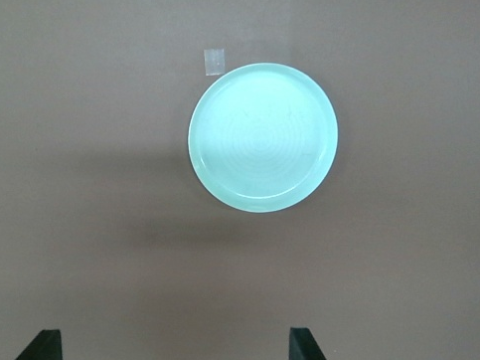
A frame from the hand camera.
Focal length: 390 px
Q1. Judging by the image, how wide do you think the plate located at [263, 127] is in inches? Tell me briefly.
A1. The true width of the plate located at [263, 127] is 7.4 inches.

